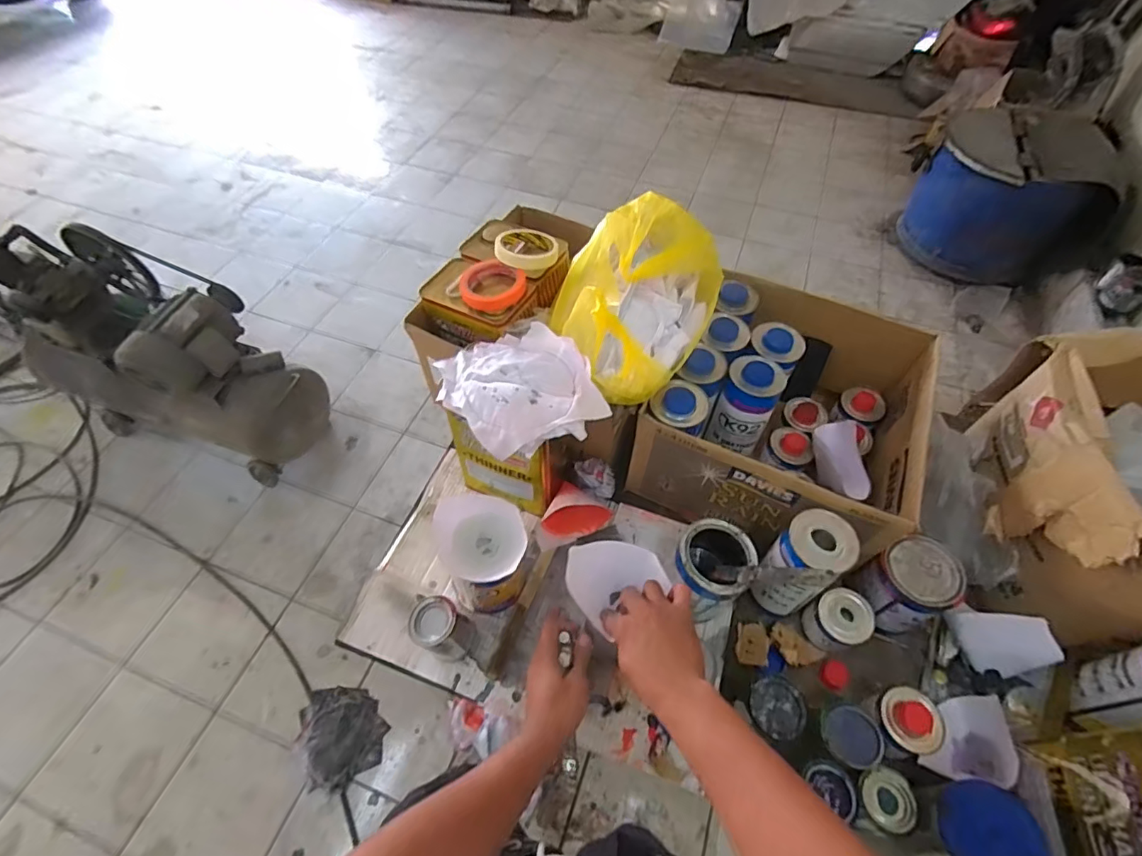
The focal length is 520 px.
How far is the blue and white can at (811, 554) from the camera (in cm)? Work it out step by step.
Edge pixels: (753, 599), (848, 522)
True size ≈ 16.2 cm
Size in pixels = sqrt((848 - 753)^2 + (599 - 522)^2) = 122 px
Depth = focal length * true size / size in pixels = 520 * 16.2 / 122 = 69.0 cm
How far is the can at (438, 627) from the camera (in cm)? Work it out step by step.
Edge pixels: (407, 629), (476, 629)
True size ≈ 9.4 cm
Size in pixels = 476 - 407 = 69 px
Depth = focal length * true size / size in pixels = 520 * 9.4 / 69 = 70.8 cm
